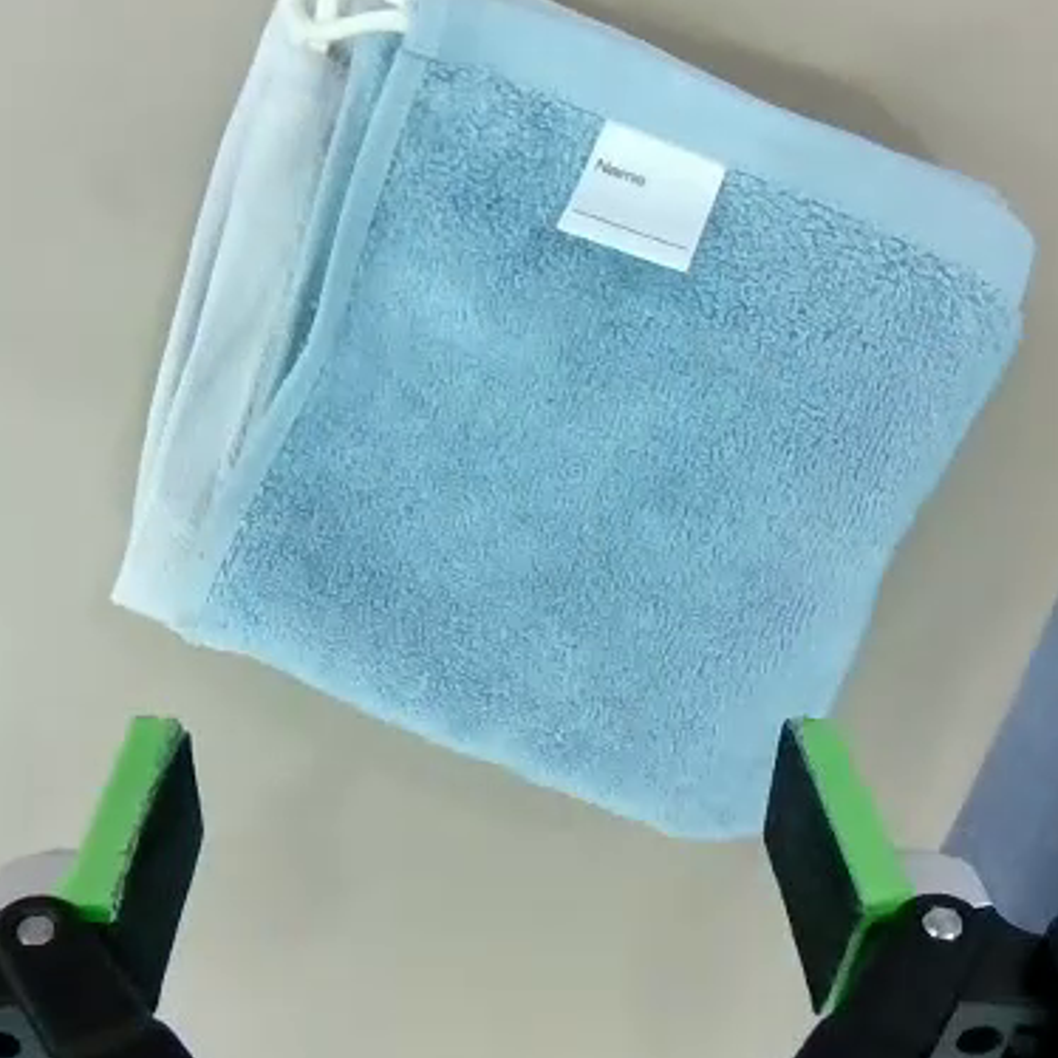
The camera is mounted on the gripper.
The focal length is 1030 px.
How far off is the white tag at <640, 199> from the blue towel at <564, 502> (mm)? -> 76 millimetres.
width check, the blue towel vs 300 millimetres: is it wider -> No.
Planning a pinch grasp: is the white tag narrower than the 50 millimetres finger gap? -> Yes.
